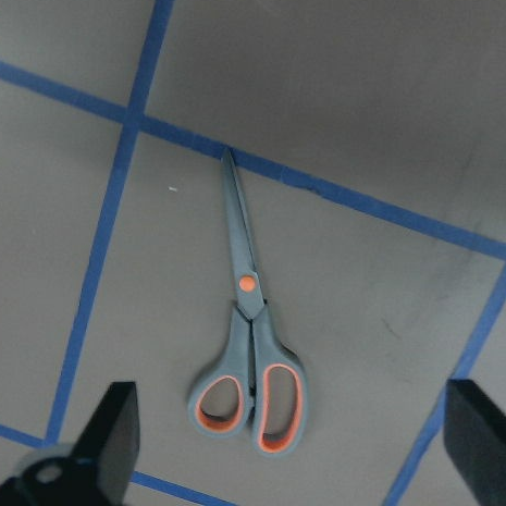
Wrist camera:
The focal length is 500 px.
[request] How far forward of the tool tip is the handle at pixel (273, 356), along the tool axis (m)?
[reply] 0.149 m
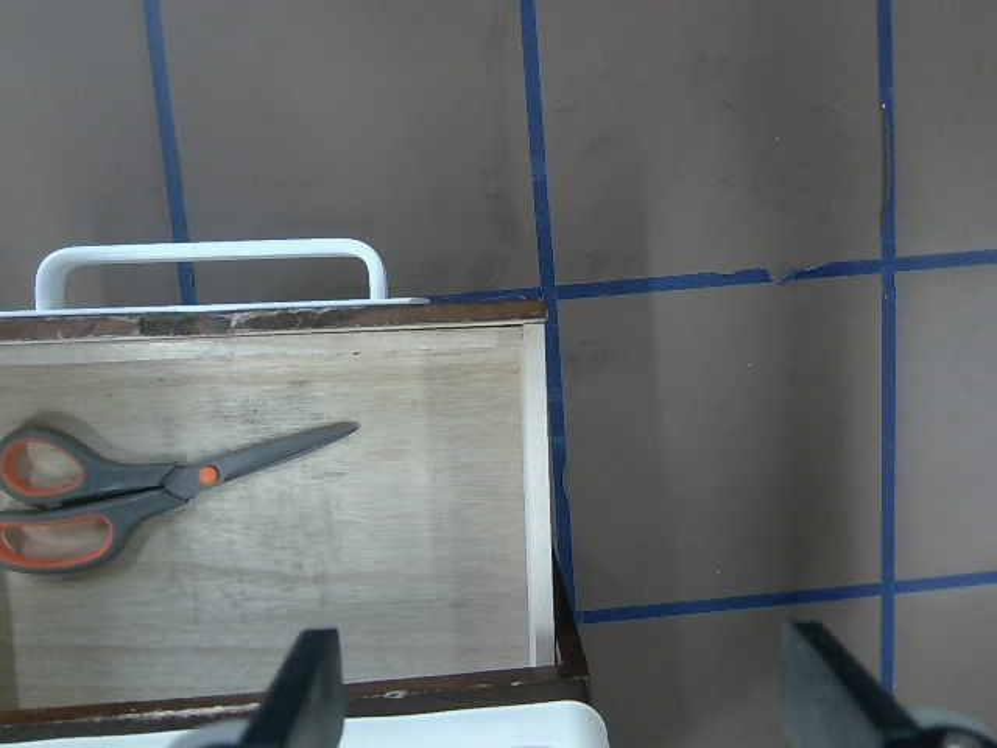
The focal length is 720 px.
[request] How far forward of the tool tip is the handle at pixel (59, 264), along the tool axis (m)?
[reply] 0.192 m
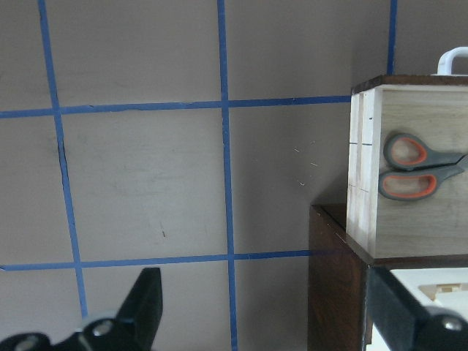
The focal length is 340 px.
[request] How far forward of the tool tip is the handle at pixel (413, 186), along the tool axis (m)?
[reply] 0.233 m
